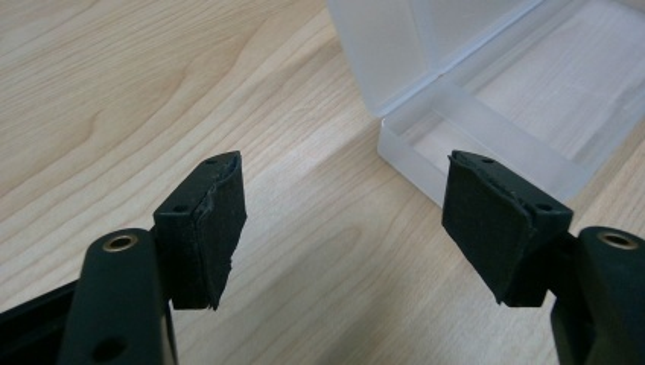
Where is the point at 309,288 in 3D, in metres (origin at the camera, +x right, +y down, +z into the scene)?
(-0.005, 0.039, 0.124)

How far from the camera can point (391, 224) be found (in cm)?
13.8

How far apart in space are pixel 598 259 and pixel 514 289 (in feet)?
0.063

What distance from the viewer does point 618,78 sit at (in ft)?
0.618

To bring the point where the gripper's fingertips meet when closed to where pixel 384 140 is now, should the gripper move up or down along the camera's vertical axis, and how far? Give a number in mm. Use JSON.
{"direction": "up", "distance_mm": 21}

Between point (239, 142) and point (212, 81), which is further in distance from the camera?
point (212, 81)

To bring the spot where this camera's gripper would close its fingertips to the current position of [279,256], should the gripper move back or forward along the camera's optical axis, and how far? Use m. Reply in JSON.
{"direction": "forward", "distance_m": 0.018}

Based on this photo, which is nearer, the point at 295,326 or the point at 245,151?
the point at 295,326

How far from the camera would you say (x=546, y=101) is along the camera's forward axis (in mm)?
177

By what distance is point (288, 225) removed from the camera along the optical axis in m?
0.136

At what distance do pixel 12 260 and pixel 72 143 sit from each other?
0.187ft

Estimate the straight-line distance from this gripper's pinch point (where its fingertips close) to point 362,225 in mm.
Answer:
31

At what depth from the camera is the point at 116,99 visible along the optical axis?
0.566 feet

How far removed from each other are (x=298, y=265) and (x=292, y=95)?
92 mm

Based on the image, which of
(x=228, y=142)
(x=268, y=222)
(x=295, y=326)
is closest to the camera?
(x=295, y=326)

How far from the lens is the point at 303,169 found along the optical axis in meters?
0.150

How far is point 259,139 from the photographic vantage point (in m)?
0.158

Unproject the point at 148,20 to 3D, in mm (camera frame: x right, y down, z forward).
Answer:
(-112, -104, 210)

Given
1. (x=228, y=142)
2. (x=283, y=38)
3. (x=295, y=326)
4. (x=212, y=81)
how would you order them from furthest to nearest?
(x=283, y=38), (x=212, y=81), (x=228, y=142), (x=295, y=326)

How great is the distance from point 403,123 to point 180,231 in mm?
121

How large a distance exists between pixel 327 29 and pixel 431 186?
126 millimetres

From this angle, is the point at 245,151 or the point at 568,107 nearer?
the point at 245,151

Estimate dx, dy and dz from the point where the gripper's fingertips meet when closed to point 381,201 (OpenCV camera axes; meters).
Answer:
(0.015, 0.006, 0.031)

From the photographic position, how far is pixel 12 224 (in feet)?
0.441

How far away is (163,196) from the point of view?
5.58 inches

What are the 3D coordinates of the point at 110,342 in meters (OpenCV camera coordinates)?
(-0.031, 0.023, 0.048)
